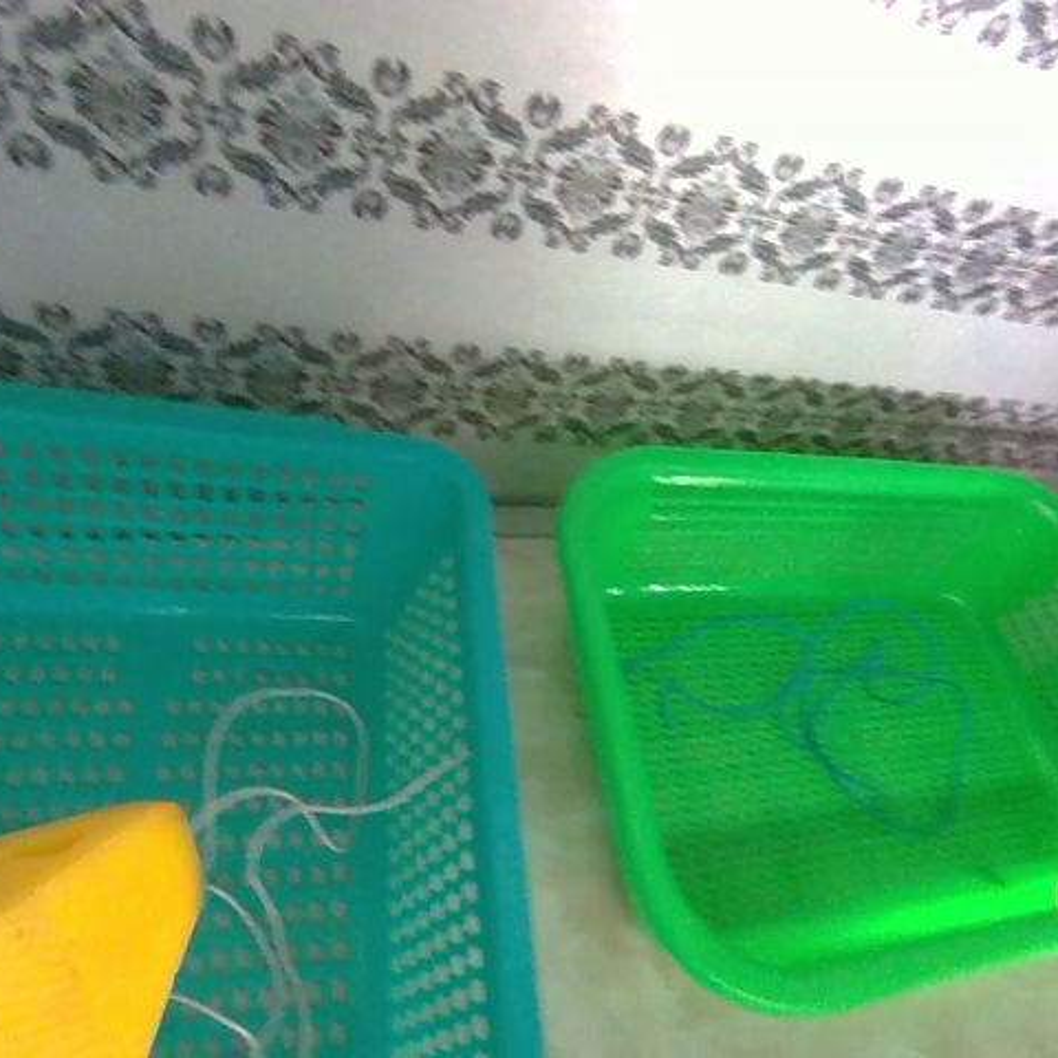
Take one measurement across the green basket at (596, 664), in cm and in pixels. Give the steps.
True size ≈ 26.5 cm
Edge pixels: (831, 458), (978, 968)
Size in pixels = √((978 − 831)² + (968 − 458)²) = 531 px
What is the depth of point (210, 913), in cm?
34.0
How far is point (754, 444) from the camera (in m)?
0.57
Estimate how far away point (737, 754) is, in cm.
47.2
